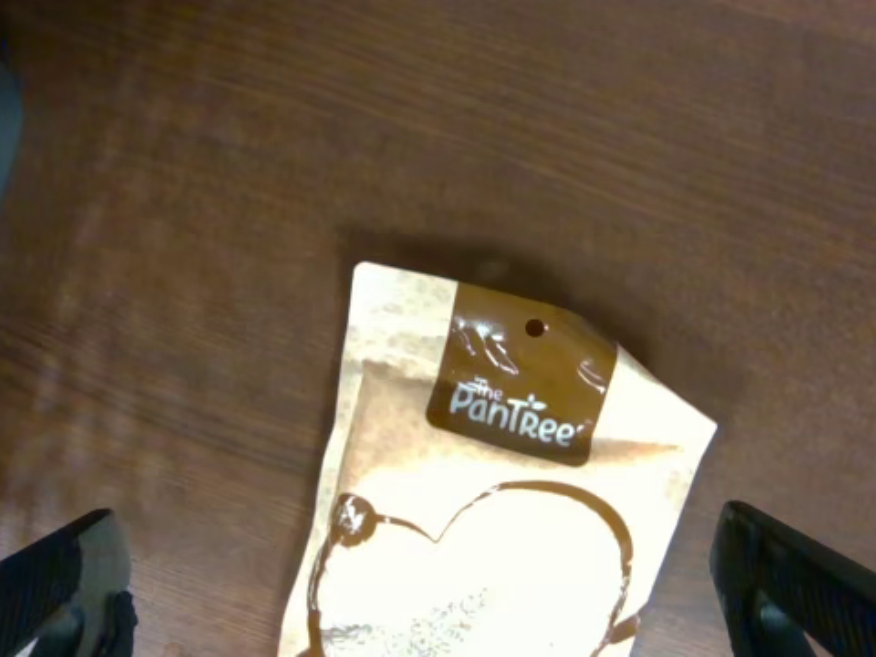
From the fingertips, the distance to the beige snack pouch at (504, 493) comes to 16.0 centimetres.
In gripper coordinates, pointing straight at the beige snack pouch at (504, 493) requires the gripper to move down.
